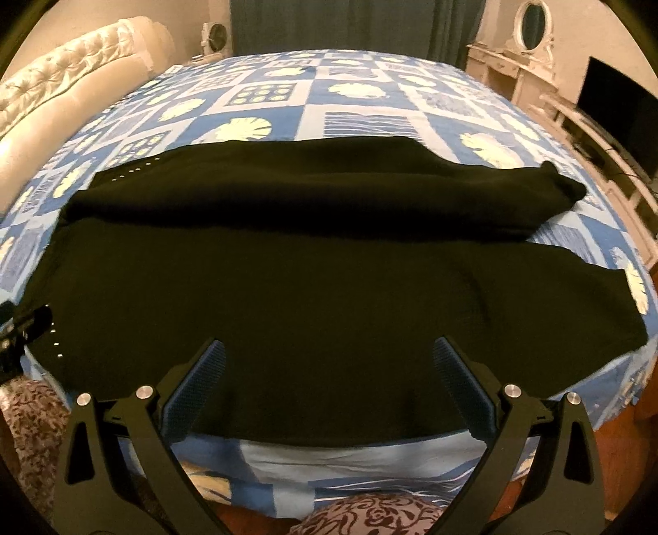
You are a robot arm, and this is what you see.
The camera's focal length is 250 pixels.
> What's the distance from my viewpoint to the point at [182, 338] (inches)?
5.6
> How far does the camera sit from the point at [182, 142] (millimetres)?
328
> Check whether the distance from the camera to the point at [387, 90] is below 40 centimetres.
no
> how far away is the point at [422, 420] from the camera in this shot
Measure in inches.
4.6
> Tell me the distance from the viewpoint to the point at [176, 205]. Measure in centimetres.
20.0
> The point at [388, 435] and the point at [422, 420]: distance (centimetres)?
2.1
